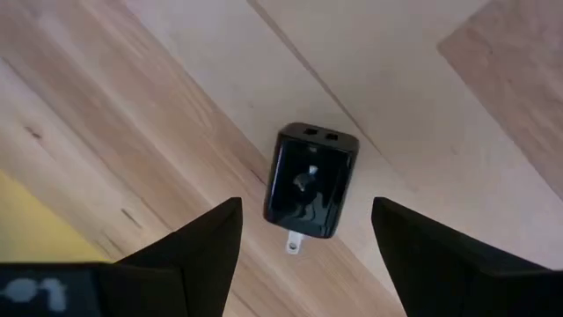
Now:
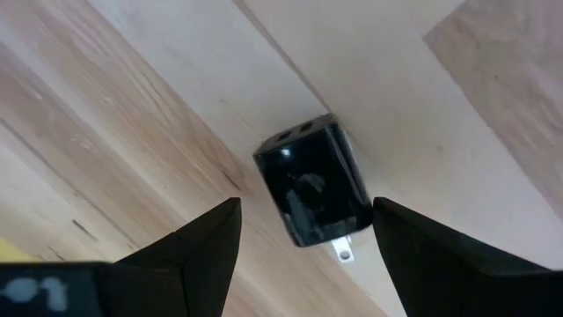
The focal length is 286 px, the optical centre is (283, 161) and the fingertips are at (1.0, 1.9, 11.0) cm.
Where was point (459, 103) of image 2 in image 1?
[472, 106]
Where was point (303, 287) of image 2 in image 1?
[323, 276]
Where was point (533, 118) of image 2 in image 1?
[547, 121]
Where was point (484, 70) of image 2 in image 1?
[497, 74]
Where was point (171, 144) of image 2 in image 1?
[207, 145]
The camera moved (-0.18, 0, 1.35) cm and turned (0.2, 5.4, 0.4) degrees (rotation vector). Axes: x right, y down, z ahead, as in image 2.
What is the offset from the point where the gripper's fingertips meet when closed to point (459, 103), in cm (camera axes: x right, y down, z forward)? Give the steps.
Same point in image 1: (472, 106)
Lens distortion: small
With the camera's turn undone = (472, 106) rotated by (-0.2, -5.4, -0.4) degrees = (435, 109)
Disparity in x = 435 - 459 = -24 px
Pixels from centre = 435 - 283 = 152 px
Depth = (focal length × move right - pixels from centre × move ahead) / disparity = (286 × (-0.18) - 152 × 1.35) / (-24) = (-51.48 - 205.2) / (-24) = -256.68 / (-24) = 10.7 cm
Right of the camera = (x - centre x) × depth / focal length = (459 - 283) × 10.7 / 286 = 6.6 cm
Down from the camera = (y - centre y) × depth / focal length = (103 - 161) × 10.7 / 286 = -2.2 cm
From the fingertips = (right, down, depth) - fingertips = (6.6, -2.2, 10.7) - (1.0, 1.9, 11.0) = (5.6, -4.1, -0.3) cm
Between the fingers? no
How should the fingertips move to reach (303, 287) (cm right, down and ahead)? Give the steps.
Same point in image 1: (323, 276)
Lens distortion: small, but the shift is too small to rely on once the turn is undone
Depth ≈ 14.5 cm
Right of the camera = (x - centre x) × depth / focal length = (303 - 283) × 14.5 / 286 = 1.0 cm
Down from the camera = (y - centre y) × depth / focal length = (287 - 161) × 14.5 / 286 = 6.4 cm
From the fingertips = (right, down, depth) - fingertips = (1.0, 6.4, 14.5) - (1.0, 1.9, 11.0) = (0.0, 4.5, 3.5) cm
Between the fingers? no
